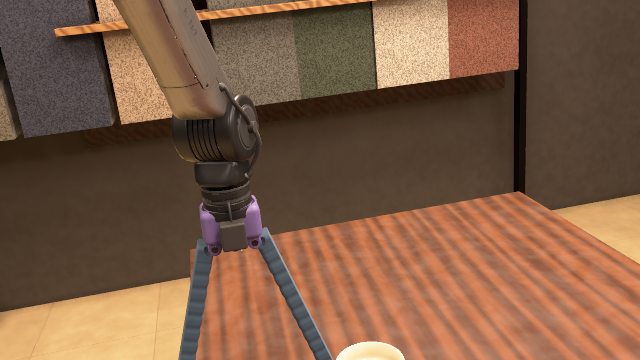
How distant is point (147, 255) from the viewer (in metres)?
3.163

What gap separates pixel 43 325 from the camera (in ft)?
9.570

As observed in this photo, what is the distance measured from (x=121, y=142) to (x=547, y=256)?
87.11 inches

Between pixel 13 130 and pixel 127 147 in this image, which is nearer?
pixel 13 130

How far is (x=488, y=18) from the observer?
110.78 inches

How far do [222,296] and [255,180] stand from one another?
1.908 metres

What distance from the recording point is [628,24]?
3.355 metres

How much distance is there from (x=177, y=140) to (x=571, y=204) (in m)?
3.378

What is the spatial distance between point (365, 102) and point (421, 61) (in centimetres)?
42.5

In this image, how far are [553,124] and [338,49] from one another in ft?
4.879

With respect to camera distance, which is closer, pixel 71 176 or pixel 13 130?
pixel 13 130

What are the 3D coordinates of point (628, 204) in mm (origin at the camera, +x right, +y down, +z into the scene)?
(1855, 147, 3588)

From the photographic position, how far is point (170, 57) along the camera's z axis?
2.056 feet

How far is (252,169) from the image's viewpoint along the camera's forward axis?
2.487ft

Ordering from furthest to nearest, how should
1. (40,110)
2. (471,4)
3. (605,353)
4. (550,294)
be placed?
(471,4), (40,110), (550,294), (605,353)

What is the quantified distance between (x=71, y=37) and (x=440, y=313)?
6.589ft

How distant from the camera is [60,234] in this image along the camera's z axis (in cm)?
303.3

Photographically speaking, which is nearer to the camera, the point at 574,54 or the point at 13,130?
the point at 13,130

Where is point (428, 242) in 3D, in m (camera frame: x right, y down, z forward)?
(0.260, 0.150, 1.428)

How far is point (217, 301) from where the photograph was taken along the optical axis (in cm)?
126.0

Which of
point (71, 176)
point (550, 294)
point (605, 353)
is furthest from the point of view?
point (71, 176)

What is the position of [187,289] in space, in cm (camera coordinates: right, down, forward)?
(-69.3, 57.3, 312.1)

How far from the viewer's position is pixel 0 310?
3085 mm
